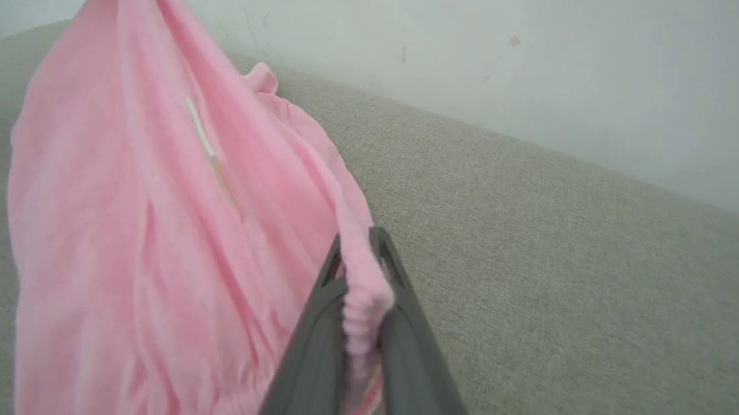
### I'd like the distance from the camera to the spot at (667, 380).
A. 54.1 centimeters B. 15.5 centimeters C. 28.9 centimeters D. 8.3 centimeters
B

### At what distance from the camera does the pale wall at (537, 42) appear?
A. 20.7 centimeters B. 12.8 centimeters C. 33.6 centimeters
C

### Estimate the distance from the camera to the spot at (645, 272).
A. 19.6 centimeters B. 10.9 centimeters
A

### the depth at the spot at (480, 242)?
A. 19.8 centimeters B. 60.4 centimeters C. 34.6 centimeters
A

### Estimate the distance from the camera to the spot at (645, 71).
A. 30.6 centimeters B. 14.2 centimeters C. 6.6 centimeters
A

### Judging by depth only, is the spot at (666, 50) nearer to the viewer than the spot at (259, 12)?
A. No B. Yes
B

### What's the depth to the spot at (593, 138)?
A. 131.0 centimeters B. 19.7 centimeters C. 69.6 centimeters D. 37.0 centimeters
D

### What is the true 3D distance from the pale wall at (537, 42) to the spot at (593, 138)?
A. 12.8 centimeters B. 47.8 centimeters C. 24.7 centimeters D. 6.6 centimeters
A

